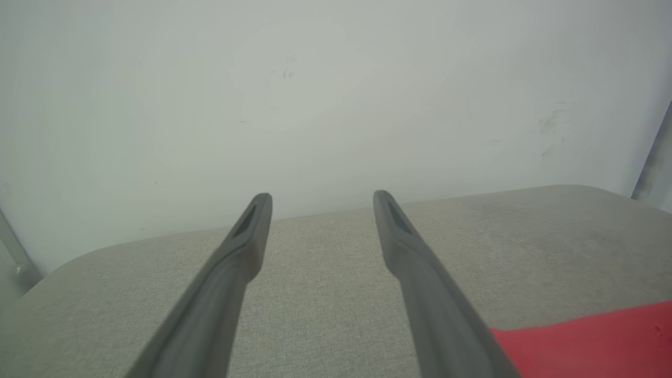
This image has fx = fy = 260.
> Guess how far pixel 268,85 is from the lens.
21.6 inches
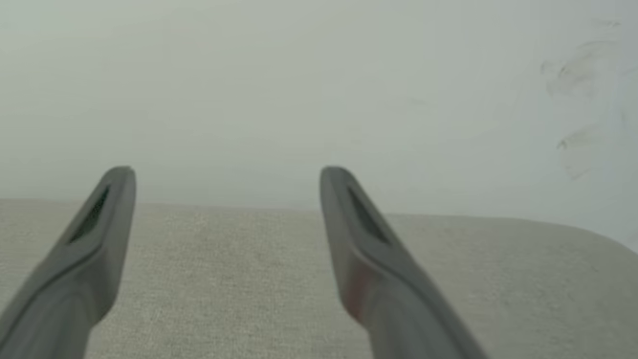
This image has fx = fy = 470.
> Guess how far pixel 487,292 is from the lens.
15.7 inches
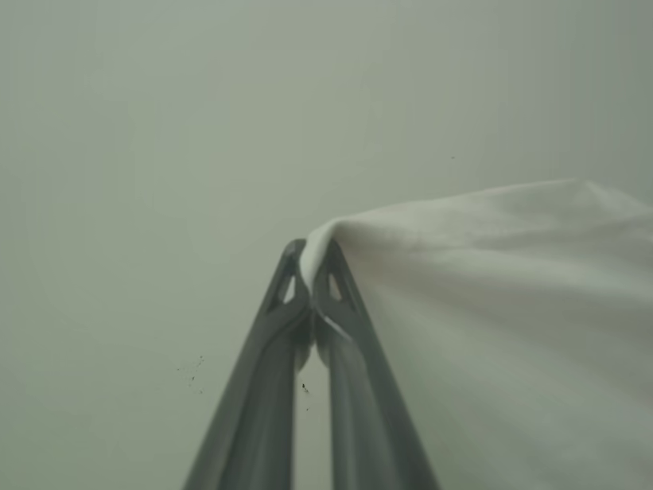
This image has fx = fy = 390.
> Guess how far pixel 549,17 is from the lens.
14.8 inches
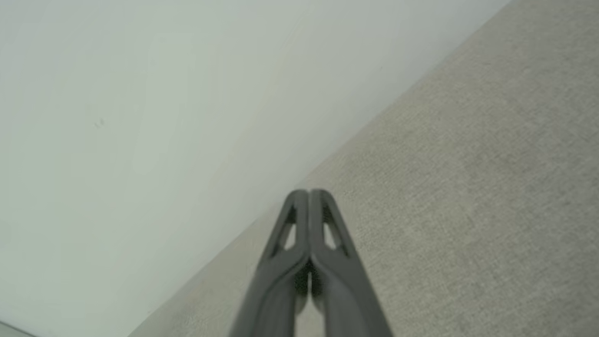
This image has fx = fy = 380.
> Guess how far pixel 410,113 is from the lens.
14.8 inches
